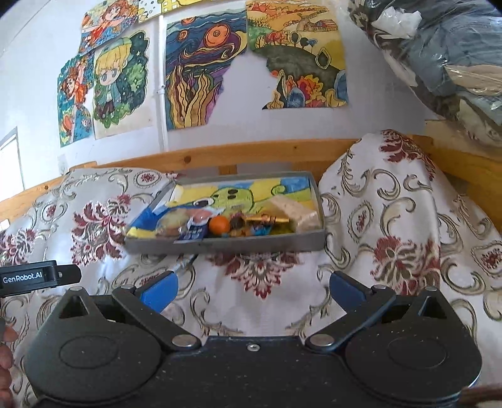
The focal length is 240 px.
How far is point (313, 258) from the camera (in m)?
0.33
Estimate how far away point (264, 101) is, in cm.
59.2
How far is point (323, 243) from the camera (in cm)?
33.9
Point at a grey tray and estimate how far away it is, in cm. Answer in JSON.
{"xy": [309, 241], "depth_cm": 33.9}
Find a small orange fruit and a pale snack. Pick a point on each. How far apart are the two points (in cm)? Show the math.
Small orange fruit: pixel (218, 224), depth ≈ 37.9 cm
Pale snack: pixel (304, 218), depth ≈ 33.8 cm
Offset across the image ≈ 13.1 cm
Depth offset = 37.9 - 33.8 = 4.1 cm
Distance = sqrt(offset across the image^2 + depth offset^2) = sqrt(13.1^2 + 4.1^2) = 13.7 cm
